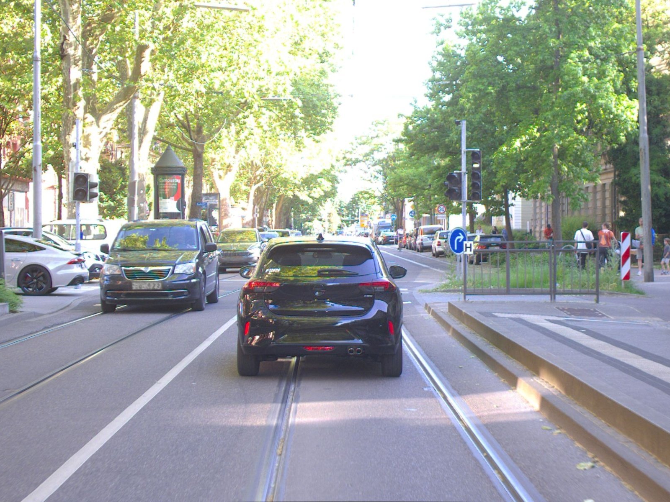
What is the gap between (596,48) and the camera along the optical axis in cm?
4806

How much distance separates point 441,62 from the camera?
64.6 meters

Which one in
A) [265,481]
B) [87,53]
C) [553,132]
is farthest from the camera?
[553,132]

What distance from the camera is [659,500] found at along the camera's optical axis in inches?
303

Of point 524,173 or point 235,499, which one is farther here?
point 524,173

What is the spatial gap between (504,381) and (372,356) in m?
1.33

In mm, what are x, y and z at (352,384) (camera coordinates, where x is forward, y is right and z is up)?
(14014, 170, -1299)

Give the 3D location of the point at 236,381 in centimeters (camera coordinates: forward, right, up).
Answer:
(1428, -98, -129)

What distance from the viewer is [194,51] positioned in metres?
45.5

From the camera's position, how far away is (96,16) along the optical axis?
48252 mm

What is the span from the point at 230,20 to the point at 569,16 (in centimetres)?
1202

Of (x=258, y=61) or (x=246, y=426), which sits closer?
(x=246, y=426)

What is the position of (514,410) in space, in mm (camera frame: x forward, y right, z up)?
(11907, 1491, -1313)

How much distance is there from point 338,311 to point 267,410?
6.63 feet

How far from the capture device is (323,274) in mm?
14032

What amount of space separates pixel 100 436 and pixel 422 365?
6.10 metres

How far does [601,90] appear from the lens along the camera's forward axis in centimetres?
4697

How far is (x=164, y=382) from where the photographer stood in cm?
1407

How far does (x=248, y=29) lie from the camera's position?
4508 centimetres

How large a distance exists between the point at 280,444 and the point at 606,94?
38645 millimetres

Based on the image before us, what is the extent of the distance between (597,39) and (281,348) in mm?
36346

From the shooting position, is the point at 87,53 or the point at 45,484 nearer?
the point at 45,484

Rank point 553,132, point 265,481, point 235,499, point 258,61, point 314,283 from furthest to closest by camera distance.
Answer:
1. point 553,132
2. point 258,61
3. point 314,283
4. point 265,481
5. point 235,499
